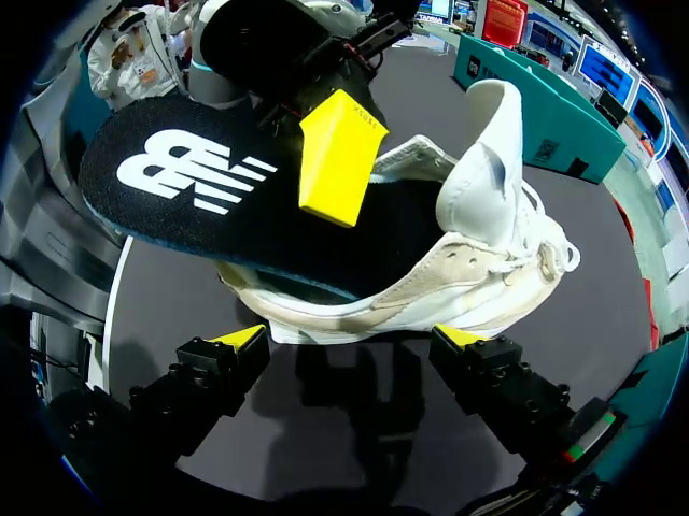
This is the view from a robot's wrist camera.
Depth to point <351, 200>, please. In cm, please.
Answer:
It's roughly 8.0 cm from the lens.
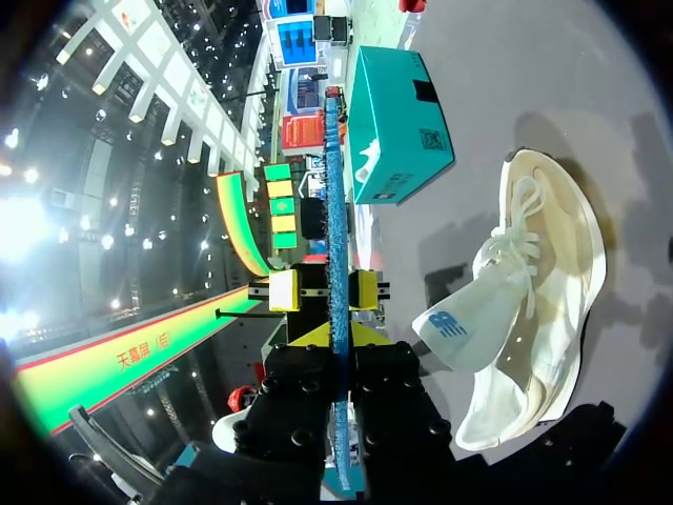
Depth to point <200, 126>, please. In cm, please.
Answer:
It's roughly 507.1 cm from the lens.
